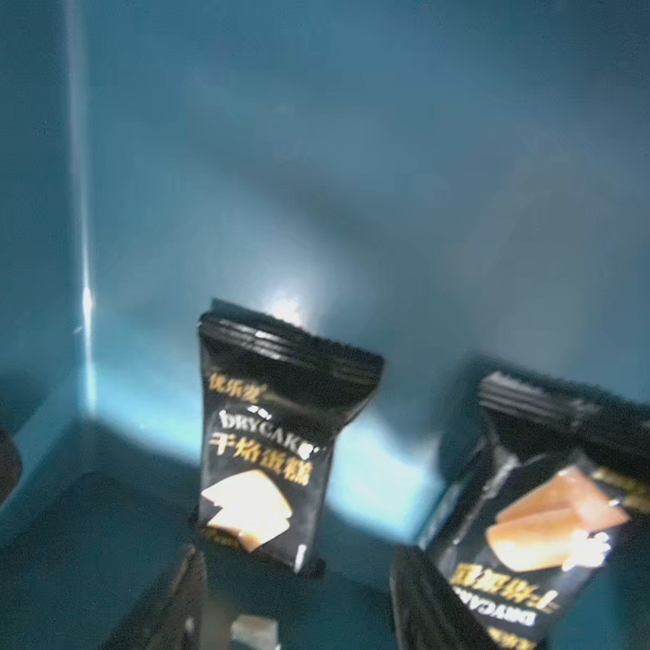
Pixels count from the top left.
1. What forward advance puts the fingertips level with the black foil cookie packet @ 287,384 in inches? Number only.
1.1
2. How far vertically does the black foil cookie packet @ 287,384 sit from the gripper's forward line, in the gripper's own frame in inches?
up 1.2
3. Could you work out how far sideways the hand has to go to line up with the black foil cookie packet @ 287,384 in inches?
left 0.4
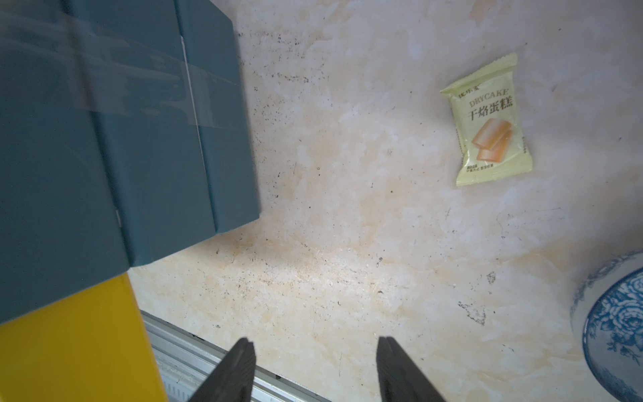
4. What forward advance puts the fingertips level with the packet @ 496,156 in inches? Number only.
4.8
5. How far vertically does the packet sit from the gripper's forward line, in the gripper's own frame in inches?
up 1.7
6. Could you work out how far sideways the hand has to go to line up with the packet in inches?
right 5.5
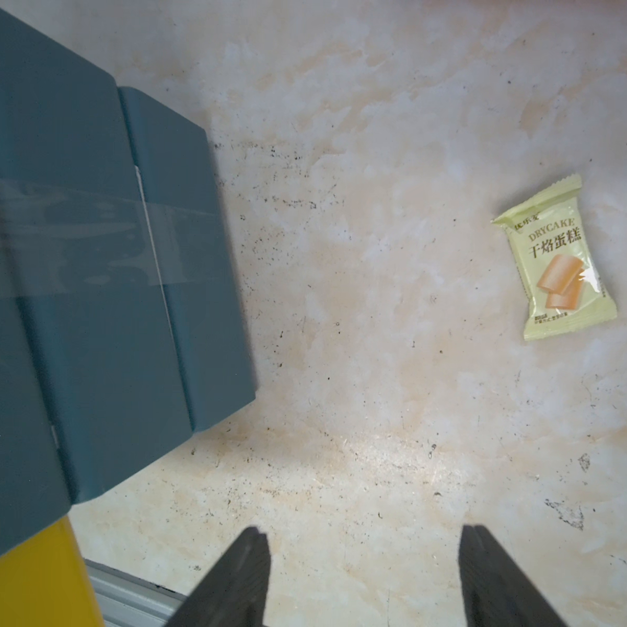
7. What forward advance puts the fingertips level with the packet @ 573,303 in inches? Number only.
5.5
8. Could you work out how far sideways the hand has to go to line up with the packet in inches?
right 4.8
